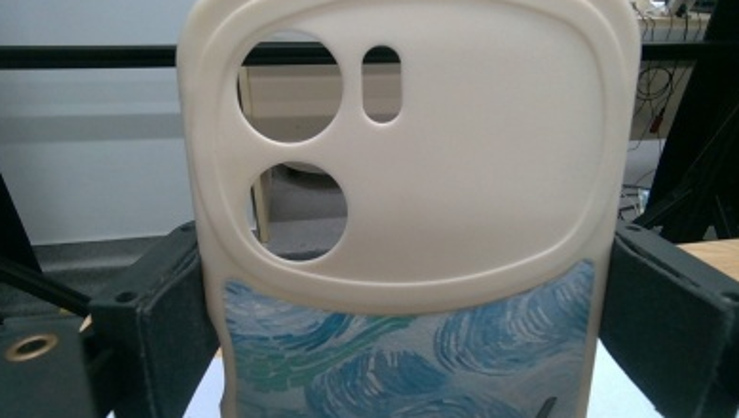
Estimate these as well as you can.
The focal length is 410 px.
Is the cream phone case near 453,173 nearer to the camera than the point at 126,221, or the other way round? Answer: It's the cream phone case near 453,173.
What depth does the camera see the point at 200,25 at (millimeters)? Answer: 65 millimeters.
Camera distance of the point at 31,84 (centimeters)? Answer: Roughly 105.1 centimeters from the viewpoint.
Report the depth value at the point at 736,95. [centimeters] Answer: 115.3 centimeters, roughly.
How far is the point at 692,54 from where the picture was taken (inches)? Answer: Roughly 41.8 inches.
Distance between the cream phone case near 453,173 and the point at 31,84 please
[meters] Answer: roughly 1.365 meters
